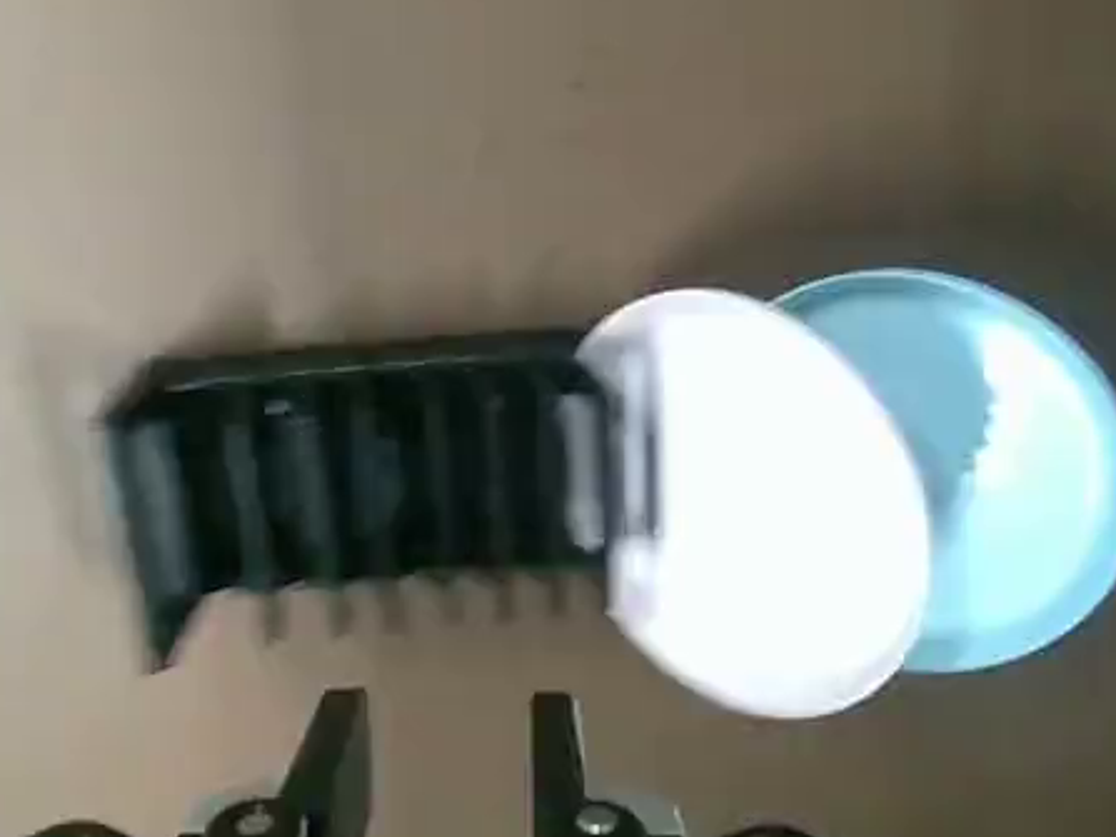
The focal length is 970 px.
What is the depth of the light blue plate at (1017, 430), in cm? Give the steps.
Actual span ≈ 18.3 cm
Opposite edges: (920, 271), (1051, 640)
Span in pixels = √((1051 - 920)² + (640 - 271)²) = 392 px
Depth = focal length · actual span / span in pixels = 970 · 18.3 / 392 = 45.3 cm
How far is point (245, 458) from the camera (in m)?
0.43
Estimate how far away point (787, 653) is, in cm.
42.1
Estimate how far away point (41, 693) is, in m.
0.53
